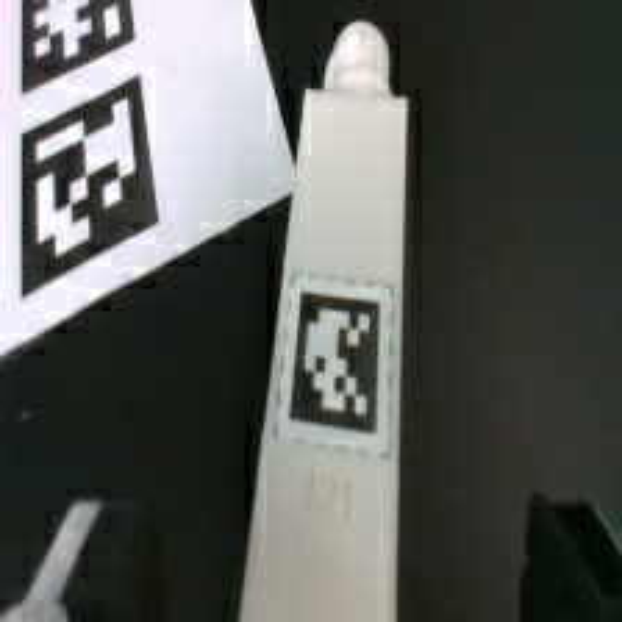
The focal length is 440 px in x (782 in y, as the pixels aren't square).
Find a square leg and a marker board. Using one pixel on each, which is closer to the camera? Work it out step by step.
Square leg: pixel (348, 223), depth ≈ 11.6 cm
Marker board: pixel (112, 167), depth ≈ 16.9 cm
Compare the depths: 11.6 < 16.9
Closer to the camera: square leg
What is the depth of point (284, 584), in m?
0.09
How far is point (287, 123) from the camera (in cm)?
17.1
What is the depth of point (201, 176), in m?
0.17
